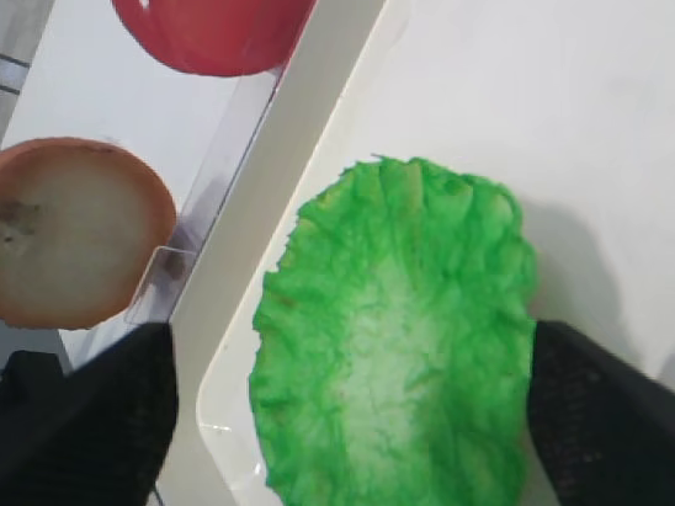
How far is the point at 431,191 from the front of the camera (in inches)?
5.97

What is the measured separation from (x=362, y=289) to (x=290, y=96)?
113mm

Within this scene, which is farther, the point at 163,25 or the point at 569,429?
the point at 163,25

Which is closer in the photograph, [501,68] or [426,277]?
[426,277]

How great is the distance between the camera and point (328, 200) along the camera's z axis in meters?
0.17

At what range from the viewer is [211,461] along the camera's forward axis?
10.25 inches

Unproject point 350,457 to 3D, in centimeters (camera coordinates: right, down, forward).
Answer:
(0.3, 5.0, 15.0)

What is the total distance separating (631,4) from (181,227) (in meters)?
0.23

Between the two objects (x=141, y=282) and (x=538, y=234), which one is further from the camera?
(x=141, y=282)

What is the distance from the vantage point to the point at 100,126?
1.441ft

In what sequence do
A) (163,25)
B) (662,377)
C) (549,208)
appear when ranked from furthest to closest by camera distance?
(163,25) → (549,208) → (662,377)

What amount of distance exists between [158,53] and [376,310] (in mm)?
154

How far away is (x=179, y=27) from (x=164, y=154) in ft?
0.47

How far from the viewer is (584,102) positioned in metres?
0.17

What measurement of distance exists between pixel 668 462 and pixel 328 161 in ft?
0.62

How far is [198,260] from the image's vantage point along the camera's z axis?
256 millimetres

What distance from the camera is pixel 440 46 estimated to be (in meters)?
0.21

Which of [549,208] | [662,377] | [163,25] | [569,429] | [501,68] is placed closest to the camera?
[569,429]

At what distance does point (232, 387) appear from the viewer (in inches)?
10.42

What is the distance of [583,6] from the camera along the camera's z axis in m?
0.17

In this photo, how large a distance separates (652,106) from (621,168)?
0.02 m

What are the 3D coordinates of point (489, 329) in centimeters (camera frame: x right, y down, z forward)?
(3.5, 1.8, 13.8)

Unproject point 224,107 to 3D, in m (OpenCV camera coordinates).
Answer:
(-0.060, -0.077, 0.318)
